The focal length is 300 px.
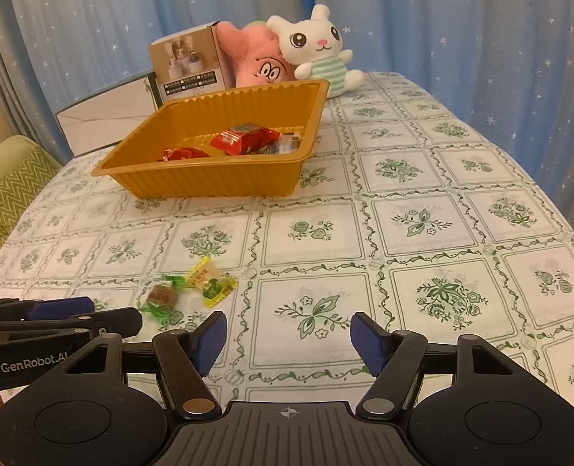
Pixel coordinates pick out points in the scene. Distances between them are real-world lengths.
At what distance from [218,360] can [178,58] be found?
20.72 inches

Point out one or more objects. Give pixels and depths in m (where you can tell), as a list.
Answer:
- table (432, 224): 0.246 m
- zigzag cushion (11, 187)

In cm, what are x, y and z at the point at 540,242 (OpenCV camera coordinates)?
(22.6, 0.6, 20.3)

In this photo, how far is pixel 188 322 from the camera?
215mm

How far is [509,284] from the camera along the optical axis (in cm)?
18.4

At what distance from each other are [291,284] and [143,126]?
1.079 ft

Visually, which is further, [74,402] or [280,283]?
[280,283]

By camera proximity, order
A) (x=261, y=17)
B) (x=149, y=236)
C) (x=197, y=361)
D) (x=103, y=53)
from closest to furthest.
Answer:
(x=197, y=361)
(x=149, y=236)
(x=261, y=17)
(x=103, y=53)

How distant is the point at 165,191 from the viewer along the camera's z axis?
337 millimetres

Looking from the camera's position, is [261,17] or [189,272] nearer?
[189,272]

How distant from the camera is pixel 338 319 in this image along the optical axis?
198mm

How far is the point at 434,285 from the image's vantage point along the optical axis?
201 mm

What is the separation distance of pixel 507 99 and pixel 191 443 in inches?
34.86

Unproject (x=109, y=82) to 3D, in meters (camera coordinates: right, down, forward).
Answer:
(-0.629, -0.541, 0.856)

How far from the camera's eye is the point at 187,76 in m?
0.50

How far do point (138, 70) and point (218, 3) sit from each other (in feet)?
1.13

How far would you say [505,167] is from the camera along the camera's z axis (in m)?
0.29

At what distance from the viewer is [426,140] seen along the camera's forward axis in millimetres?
349
